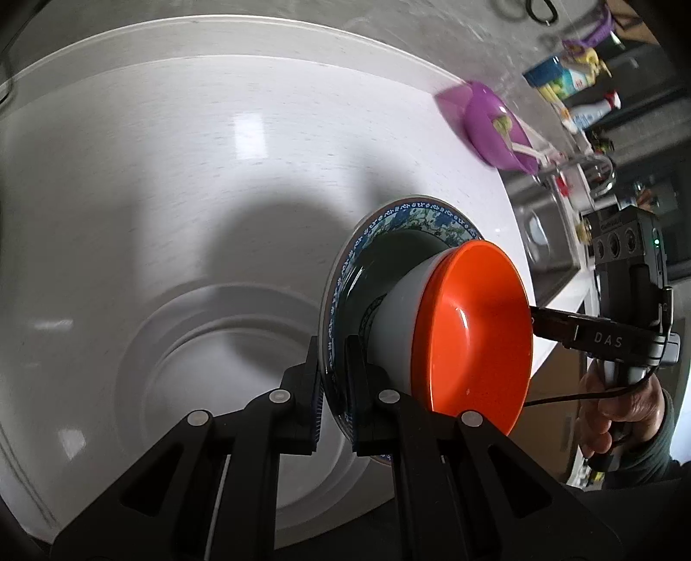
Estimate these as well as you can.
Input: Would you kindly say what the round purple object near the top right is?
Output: A purple bowl
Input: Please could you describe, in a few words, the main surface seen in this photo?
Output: A glossy white countertop
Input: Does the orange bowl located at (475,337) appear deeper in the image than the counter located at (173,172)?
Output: Nope.
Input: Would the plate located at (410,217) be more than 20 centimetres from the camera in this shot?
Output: Nope.
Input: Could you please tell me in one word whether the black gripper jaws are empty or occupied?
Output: Occupied
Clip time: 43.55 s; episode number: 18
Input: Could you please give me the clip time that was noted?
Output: 43.55 s
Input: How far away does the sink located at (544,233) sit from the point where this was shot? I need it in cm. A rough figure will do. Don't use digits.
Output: Ninety-six centimetres.
